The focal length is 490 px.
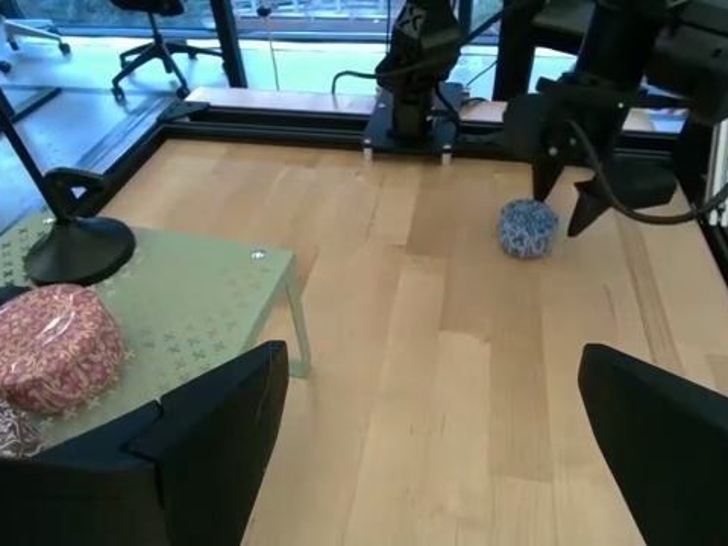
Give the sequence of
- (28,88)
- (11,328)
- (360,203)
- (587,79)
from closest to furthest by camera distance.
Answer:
(11,328)
(587,79)
(360,203)
(28,88)

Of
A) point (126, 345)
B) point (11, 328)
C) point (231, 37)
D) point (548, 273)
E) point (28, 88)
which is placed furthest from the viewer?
point (28, 88)

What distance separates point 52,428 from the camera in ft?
0.827

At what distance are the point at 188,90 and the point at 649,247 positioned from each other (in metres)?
2.925

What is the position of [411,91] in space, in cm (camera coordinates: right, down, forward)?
(6.2, -23.0, 62.3)

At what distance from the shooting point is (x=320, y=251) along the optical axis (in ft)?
1.807

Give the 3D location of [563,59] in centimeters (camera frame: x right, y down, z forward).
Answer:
(39.2, -41.8, 94.3)

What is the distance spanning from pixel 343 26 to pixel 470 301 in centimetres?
303.1

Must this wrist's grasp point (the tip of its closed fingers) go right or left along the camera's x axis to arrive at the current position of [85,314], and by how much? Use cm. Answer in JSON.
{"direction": "left", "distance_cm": 15.5}

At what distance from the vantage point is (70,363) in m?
0.237

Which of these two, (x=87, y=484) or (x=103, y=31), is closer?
(x=87, y=484)

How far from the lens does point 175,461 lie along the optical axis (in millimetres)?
64

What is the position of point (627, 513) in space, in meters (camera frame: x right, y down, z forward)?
(0.186, 0.169, 0.333)

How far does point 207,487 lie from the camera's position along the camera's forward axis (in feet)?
0.237

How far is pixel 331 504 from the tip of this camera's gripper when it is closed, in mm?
285

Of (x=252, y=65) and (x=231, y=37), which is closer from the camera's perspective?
(x=231, y=37)

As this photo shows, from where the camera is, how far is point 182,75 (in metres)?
3.037

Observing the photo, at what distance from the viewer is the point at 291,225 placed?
0.585 m

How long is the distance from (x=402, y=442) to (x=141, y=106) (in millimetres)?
2923

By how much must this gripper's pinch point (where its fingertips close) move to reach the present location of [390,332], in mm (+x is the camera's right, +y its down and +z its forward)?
(10, 36, 352)

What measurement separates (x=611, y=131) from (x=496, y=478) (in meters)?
0.315

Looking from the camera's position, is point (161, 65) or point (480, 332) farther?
point (161, 65)

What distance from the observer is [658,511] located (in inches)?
3.05

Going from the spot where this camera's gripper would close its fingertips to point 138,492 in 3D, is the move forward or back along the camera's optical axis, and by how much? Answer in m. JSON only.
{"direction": "back", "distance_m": 0.053}

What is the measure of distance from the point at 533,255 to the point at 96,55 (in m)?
3.762

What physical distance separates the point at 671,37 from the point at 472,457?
355 mm

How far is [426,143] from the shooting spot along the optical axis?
26.07 inches
